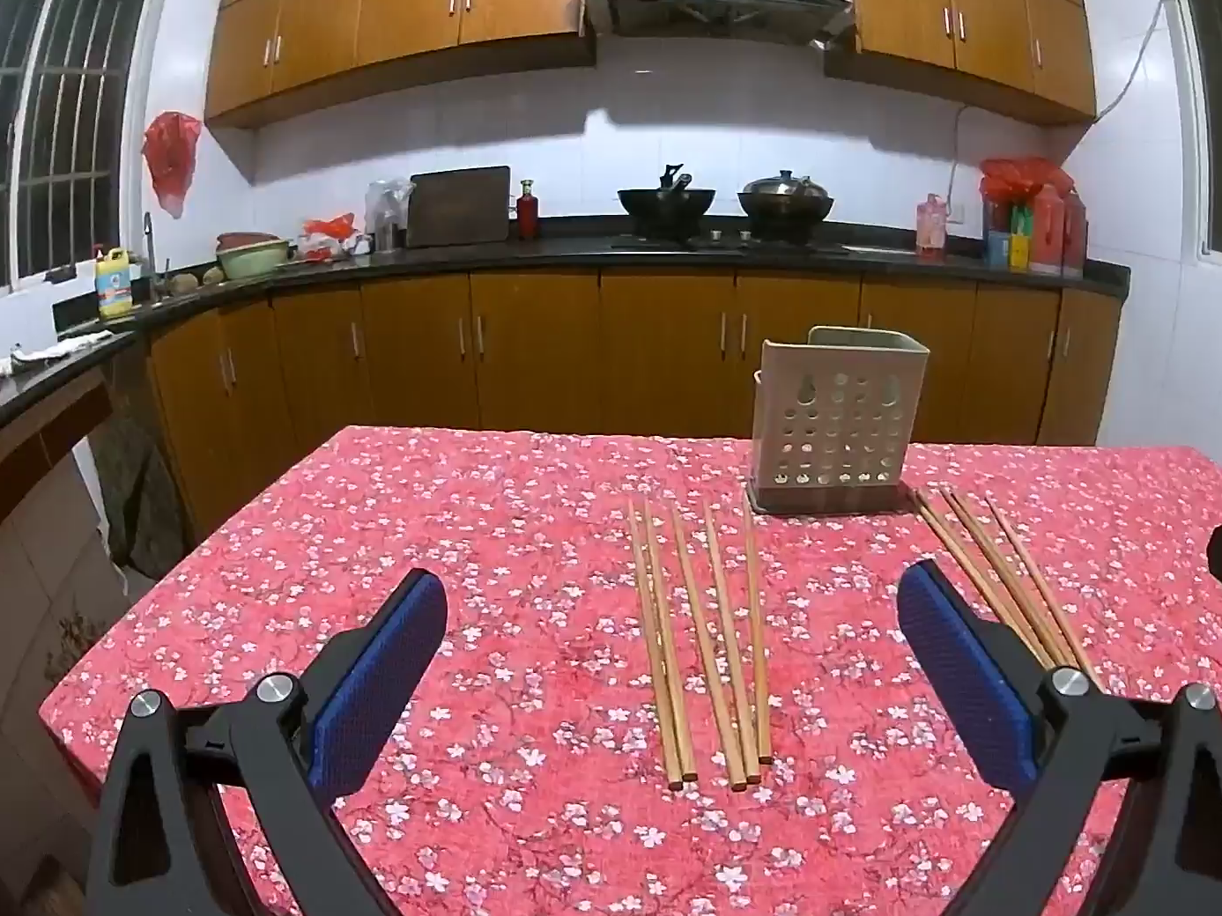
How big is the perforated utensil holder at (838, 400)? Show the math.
Physical size ≈ 16.0 cm
Edge pixels: (832, 513), (844, 327)
Size in the image = √((844 − 832)² + (513 − 327)²) = 186 px
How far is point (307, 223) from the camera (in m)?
1.79
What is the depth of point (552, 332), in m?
1.52
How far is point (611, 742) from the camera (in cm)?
22.9
